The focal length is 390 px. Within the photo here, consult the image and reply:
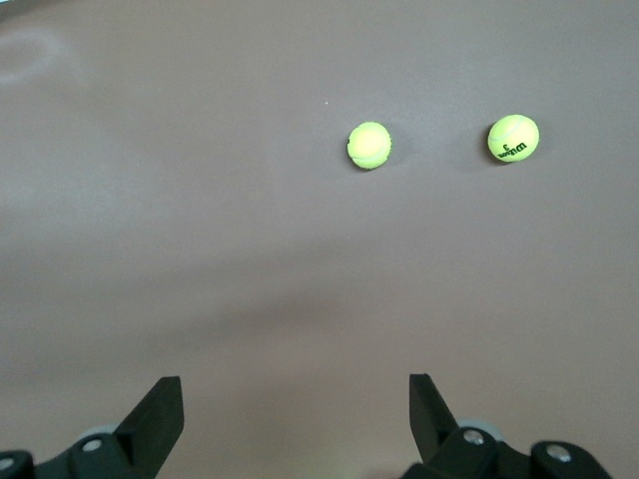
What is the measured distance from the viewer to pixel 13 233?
674 millimetres

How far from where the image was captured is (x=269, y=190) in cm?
63.7

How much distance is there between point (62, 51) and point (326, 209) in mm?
500

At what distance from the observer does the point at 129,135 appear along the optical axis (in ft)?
2.087

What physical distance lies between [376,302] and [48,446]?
27.05 inches

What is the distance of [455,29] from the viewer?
58.2cm

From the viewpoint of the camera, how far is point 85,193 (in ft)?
2.151

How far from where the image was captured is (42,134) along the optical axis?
25.36 inches

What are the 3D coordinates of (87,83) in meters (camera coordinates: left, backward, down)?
(0.384, -0.627, -0.259)

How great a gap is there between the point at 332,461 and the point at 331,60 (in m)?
0.696

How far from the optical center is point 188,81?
617 millimetres

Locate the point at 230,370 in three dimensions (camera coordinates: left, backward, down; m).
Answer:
(0.165, -0.691, 0.233)

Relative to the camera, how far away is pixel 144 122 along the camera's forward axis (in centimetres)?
63.1

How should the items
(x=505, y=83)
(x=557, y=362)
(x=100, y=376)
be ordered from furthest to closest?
(x=100, y=376) > (x=557, y=362) > (x=505, y=83)

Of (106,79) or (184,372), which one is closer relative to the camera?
(106,79)

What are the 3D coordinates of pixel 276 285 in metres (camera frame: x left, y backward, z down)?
(0.078, -0.661, 0.077)

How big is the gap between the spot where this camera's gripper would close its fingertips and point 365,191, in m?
0.492

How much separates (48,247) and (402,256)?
2.026ft

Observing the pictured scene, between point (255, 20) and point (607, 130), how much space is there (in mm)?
571

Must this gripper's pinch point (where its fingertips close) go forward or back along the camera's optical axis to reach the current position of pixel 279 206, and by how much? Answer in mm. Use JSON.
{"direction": "forward", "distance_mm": 476}

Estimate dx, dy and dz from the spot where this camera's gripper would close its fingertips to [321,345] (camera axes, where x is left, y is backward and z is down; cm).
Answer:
(-1.1, -50.9, 12.3)

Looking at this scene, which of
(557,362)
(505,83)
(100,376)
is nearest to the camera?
(505,83)

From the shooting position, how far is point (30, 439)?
73.5 cm

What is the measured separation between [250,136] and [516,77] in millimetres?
424

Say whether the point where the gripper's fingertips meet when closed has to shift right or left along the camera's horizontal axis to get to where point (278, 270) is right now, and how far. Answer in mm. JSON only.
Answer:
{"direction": "left", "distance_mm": 64}

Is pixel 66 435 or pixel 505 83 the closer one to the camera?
pixel 505 83

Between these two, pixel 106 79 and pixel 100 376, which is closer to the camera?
pixel 106 79
